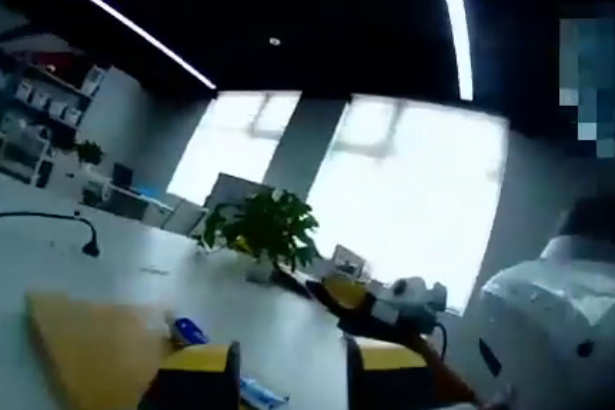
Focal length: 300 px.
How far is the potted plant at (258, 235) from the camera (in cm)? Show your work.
Physical size ≈ 30.7 cm
Endpoints: (245, 198), (272, 271)
Apparent size = √((272 − 245)² + (271 − 198)²) = 78 px
Distance from the camera = focal length × physical size ÷ apparent size = 300 × 30.7 ÷ 78 = 118.1 cm
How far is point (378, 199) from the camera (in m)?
2.764
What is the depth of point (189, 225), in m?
2.784
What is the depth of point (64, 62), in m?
3.406
